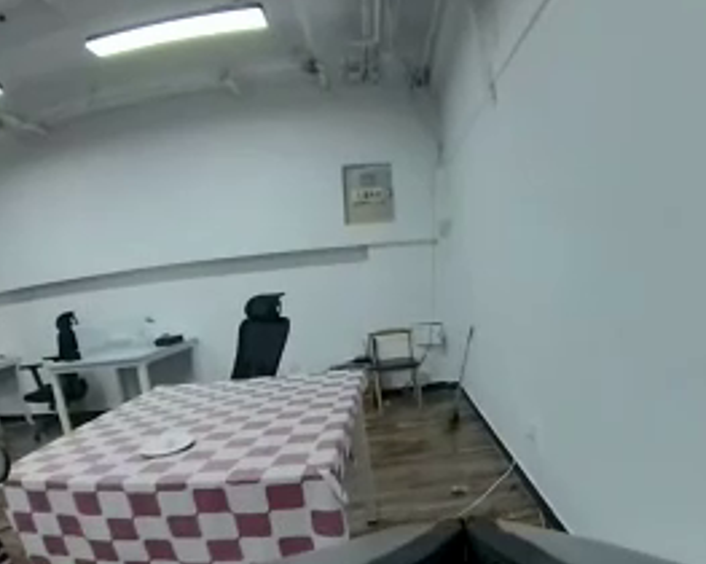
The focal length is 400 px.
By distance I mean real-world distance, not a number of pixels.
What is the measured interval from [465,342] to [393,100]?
220.1 cm

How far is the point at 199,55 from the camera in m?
3.21

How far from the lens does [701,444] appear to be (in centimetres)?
56.6

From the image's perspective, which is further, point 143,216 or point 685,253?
point 143,216

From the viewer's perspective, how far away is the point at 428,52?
3.06 m

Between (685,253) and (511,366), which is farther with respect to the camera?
(511,366)

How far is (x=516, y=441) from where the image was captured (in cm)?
180.8

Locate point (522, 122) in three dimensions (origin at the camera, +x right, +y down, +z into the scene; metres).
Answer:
(0.665, -0.681, 1.532)

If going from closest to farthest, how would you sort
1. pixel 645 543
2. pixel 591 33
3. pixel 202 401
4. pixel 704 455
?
pixel 704 455
pixel 645 543
pixel 591 33
pixel 202 401

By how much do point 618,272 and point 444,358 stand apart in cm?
265.5

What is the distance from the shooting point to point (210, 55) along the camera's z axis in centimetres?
322.5

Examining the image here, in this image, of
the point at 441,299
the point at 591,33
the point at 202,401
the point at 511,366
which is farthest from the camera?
the point at 441,299

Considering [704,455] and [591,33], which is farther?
[591,33]

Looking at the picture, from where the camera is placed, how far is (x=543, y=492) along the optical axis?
1.46 m

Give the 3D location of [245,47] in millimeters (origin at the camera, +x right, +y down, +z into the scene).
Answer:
(-926, -1860, 3155)

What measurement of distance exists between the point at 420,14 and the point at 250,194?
1.97 meters

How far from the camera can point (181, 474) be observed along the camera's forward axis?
2.920 ft

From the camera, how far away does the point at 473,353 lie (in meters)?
2.65

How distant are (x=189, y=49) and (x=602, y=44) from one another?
10.572ft

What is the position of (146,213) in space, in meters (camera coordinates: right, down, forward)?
(-1.864, -0.619, 3.676)

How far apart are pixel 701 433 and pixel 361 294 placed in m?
3.06

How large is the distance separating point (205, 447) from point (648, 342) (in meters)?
1.15

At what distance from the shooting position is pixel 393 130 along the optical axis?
3.50 meters
